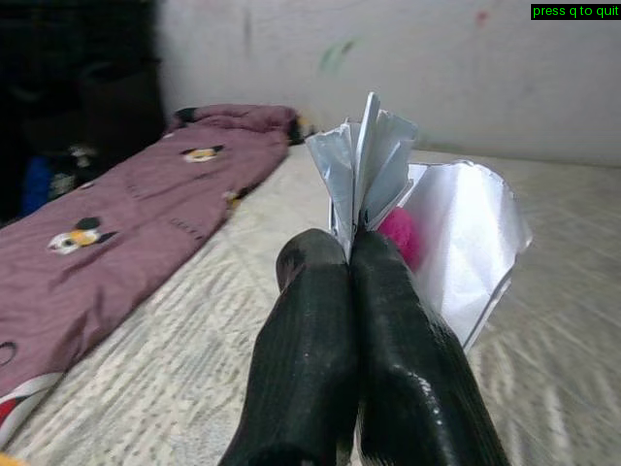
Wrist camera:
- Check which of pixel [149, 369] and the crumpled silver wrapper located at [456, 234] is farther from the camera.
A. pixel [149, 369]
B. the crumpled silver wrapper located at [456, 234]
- A.
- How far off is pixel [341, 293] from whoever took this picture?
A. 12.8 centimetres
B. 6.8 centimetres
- B.
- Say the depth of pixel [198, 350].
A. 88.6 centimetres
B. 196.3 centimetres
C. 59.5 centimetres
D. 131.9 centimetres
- C.
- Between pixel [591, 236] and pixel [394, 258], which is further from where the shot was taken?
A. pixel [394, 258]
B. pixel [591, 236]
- B.
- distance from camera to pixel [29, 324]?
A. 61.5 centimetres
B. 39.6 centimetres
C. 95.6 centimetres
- A.
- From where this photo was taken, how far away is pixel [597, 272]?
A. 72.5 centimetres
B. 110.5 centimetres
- A.
